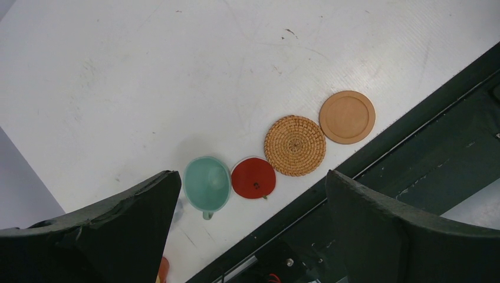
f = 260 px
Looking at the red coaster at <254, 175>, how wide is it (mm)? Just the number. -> 83
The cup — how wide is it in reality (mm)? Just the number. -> 90
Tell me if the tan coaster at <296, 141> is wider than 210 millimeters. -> No.
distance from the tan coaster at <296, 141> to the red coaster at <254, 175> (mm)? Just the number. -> 99
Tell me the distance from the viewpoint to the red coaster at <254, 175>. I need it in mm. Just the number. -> 475
